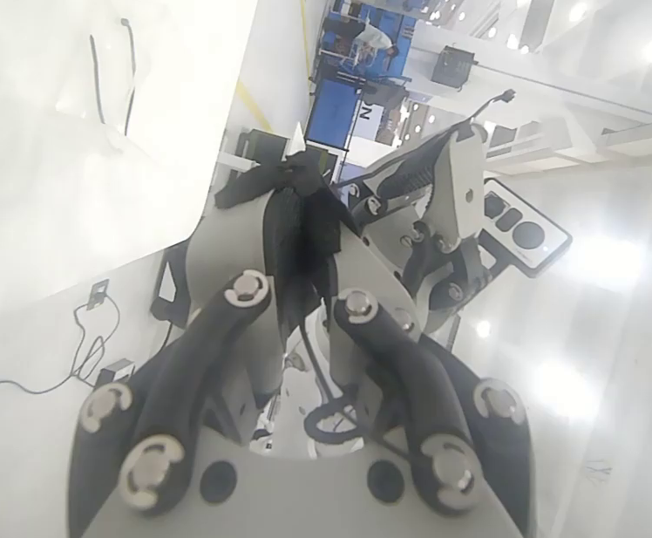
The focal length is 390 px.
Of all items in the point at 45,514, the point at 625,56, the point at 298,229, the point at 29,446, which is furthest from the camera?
the point at 625,56

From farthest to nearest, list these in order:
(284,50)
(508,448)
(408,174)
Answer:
(284,50) > (408,174) > (508,448)

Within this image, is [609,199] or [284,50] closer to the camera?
[284,50]

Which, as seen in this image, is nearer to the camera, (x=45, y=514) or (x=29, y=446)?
(x=29, y=446)

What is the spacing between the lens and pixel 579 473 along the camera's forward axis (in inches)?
196.13

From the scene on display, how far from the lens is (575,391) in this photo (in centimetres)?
503.0

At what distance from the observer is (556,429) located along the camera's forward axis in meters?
5.225

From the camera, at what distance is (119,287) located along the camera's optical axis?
1885mm

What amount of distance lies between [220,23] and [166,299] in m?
2.170

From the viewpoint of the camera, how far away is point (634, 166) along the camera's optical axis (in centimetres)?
463.3

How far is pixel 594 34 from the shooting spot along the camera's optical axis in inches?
188.24

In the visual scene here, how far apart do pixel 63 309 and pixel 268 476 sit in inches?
69.22

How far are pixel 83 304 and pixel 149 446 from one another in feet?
6.064

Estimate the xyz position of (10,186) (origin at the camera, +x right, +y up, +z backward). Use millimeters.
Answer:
(-181, 49, -211)

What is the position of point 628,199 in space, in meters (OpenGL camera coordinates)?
(3.573, 0.885, -4.672)

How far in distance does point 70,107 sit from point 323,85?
569.7cm

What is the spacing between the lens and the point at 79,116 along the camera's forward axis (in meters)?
0.245

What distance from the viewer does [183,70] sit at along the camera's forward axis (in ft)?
1.202

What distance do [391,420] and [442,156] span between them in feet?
0.344

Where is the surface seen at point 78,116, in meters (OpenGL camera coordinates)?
(-0.168, 0.105, -0.243)

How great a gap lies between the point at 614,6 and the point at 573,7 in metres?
0.532

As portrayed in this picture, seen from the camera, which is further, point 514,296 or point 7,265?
point 514,296

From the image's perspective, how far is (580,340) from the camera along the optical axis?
501.1cm
